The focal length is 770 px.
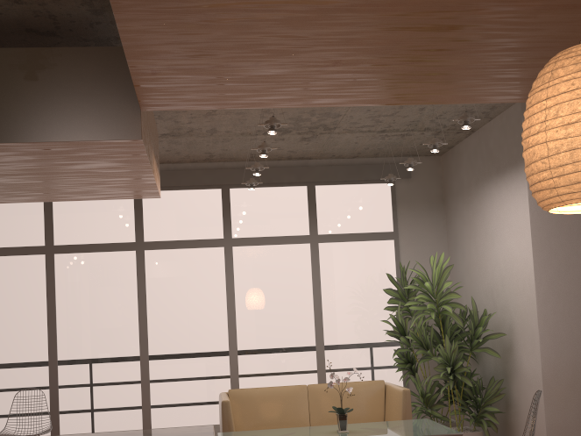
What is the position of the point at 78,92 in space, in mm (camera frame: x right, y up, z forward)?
(-1267, 746, 4665)

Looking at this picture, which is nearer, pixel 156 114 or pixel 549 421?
pixel 549 421

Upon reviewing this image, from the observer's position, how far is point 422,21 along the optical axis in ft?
11.6

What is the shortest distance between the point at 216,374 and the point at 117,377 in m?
1.11

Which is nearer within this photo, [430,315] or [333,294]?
[430,315]

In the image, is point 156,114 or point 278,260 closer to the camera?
point 156,114

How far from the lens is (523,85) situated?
4606 millimetres

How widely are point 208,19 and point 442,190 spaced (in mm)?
6494

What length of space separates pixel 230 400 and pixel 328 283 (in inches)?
82.8

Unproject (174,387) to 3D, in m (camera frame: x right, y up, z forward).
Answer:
(-1.33, -1.94, 8.76)

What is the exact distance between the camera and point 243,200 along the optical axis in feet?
30.0

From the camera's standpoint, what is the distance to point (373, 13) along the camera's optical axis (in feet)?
11.2

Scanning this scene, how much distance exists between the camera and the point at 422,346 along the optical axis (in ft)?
25.4

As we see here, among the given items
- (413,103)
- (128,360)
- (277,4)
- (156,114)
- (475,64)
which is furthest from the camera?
(128,360)

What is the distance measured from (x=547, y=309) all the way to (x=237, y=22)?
2.96m

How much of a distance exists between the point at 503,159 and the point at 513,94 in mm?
2929

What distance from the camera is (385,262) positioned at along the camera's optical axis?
924 centimetres

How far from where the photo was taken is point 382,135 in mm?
8288

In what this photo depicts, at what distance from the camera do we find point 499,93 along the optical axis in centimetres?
474

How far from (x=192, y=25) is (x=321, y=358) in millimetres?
6151

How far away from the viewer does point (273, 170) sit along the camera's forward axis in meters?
9.20

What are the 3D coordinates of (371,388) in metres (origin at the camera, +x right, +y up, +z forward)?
(0.83, -1.73, 7.80)

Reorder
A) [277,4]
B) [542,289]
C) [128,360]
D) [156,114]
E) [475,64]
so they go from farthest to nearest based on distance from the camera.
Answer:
[128,360], [156,114], [542,289], [475,64], [277,4]
